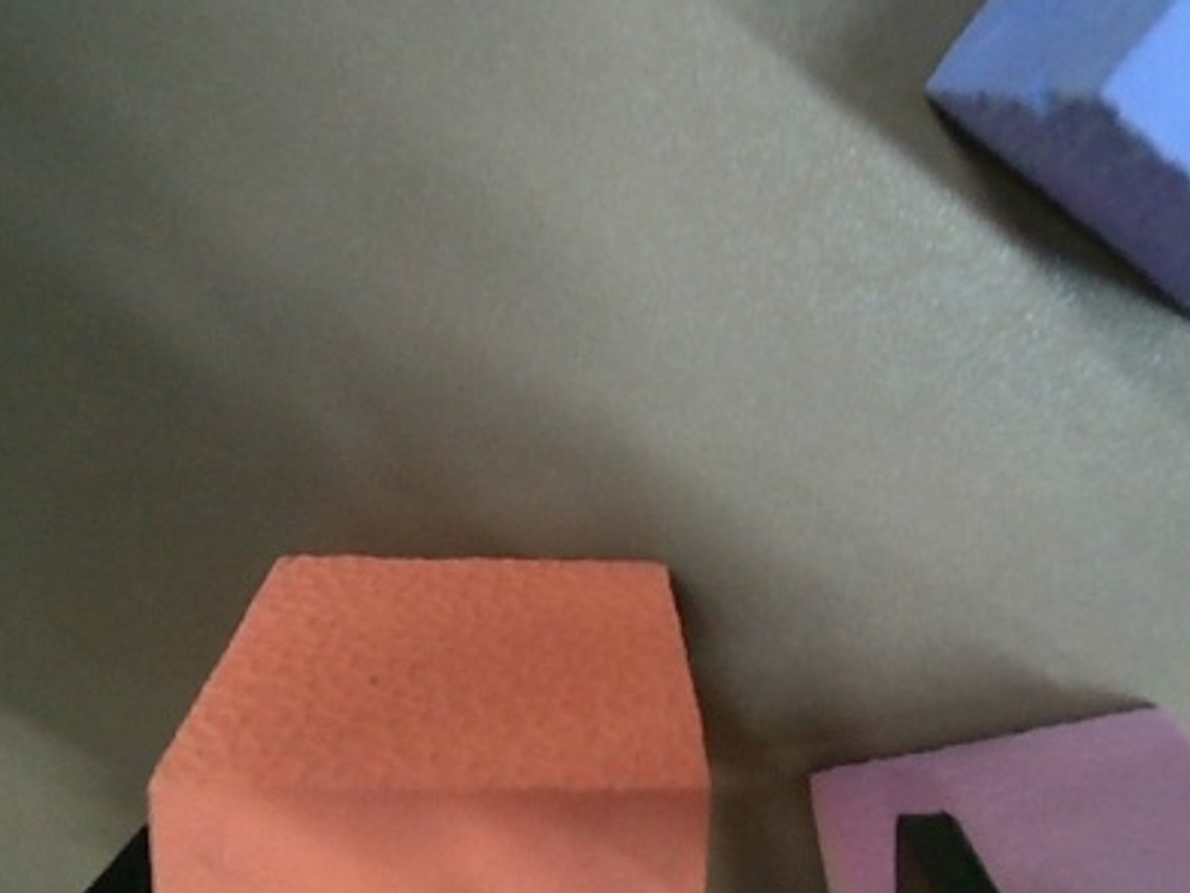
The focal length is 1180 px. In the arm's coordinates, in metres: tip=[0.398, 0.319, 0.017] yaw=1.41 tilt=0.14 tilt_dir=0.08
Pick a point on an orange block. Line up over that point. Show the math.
Orange block: pixel (431, 843)
Going straight down, the gripper lands at: (553, 833)
Gap right in the picture ≈ -0.011 m
Gap up in the picture ≈ 0.027 m
Picture right, in the arm's axes = (cos(yaw), sin(yaw)) = (cos(1.41), sin(1.41)) = (0.160, 0.987)
Picture up, in the arm's axes = (-sin(yaw), cos(yaw)) = (-0.987, 0.160)
Move = gap right × picture right + gap up × picture up = -0.011 × (0.160, 0.987) + 0.027 × (-0.987, 0.160) = (-0.028, -0.007) m
New position = tip + move = (0.398, 0.319) + (-0.028, -0.007) = (0.370, 0.312) m
Length of the move = √((-0.028)² + (-0.007)²) = 0.029 m
Lined up to begin with (within 0.02 m)? 0.029 ≥ 0.02, so no
